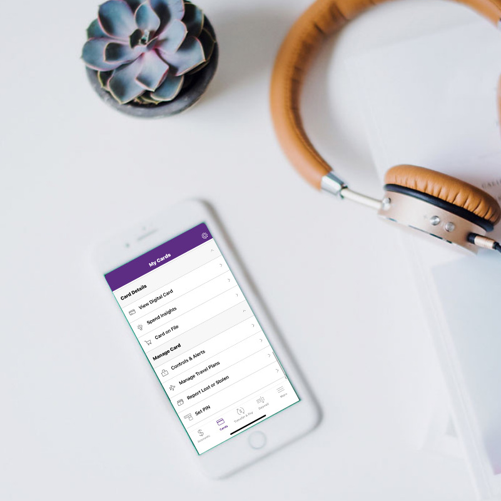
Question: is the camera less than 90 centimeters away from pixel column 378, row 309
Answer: yes

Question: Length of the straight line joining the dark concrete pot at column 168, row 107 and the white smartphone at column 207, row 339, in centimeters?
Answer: ~13.7 centimeters

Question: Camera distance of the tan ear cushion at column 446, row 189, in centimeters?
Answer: ~38.5 centimeters

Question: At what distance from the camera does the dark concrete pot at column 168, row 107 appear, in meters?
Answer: ~0.438 meters

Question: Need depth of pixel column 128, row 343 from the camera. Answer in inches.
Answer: ~18.7 inches

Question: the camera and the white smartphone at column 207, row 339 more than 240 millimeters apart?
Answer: yes

